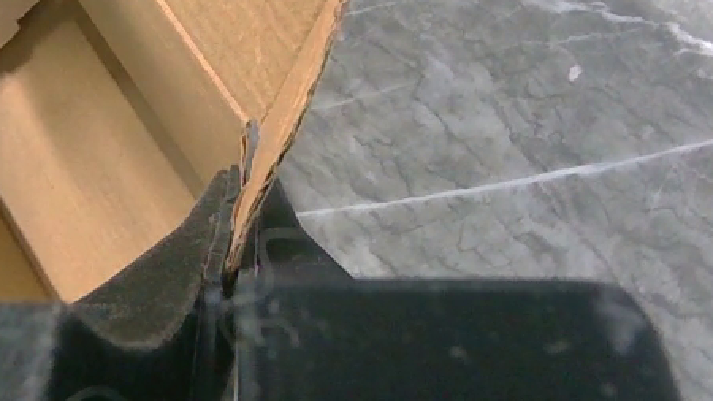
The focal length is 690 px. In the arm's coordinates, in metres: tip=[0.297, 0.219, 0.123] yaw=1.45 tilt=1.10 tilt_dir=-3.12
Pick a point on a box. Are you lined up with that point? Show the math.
Box: pixel (70, 49)
Going straight down, the gripper lands at: (348, 212)
Gap right in the image ~ -0.117 m
Gap up in the image ~ 0.070 m
Image right, in the arm's axes = (cos(yaw), sin(yaw)) = (cos(1.45), sin(1.45)) = (0.121, 0.993)
Image up, in the arm's axes = (-sin(yaw), cos(yaw)) = (-0.993, 0.121)
Move = gap right * image right + gap up * image up = -0.117 * (0.121, 0.993) + 0.070 * (-0.993, 0.121) = (-0.084, -0.108) m
Goal = tip + move = (0.297, 0.219) + (-0.084, -0.108) = (0.213, 0.111) m
Length of the move = sqrt((-0.084)**2 + (-0.108)**2) = 0.137 m
Lined up (within 0.02 m)? 0.137 >= 0.02, so no
